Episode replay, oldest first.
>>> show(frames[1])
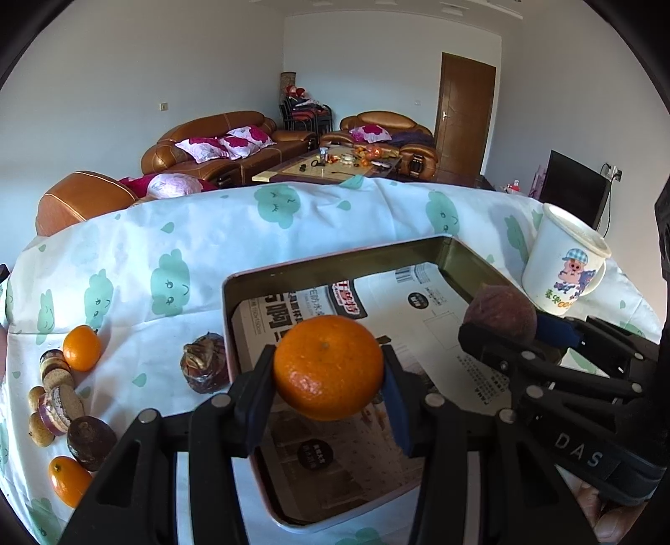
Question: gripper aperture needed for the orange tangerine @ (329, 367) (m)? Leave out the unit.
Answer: 0.043

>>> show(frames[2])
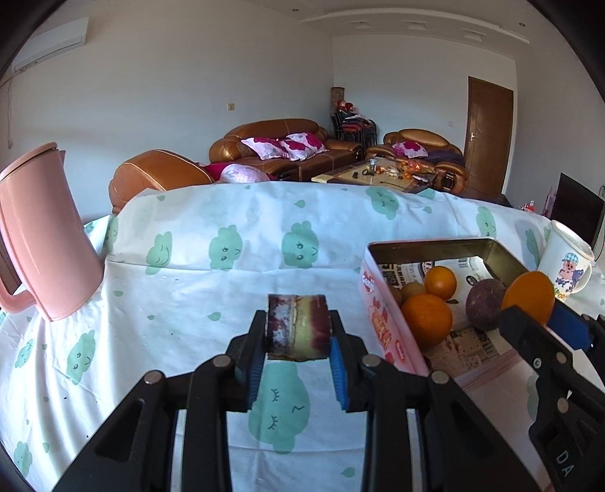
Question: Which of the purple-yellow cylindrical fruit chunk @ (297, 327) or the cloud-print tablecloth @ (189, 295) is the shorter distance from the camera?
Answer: purple-yellow cylindrical fruit chunk

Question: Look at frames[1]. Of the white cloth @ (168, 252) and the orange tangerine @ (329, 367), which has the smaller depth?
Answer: orange tangerine

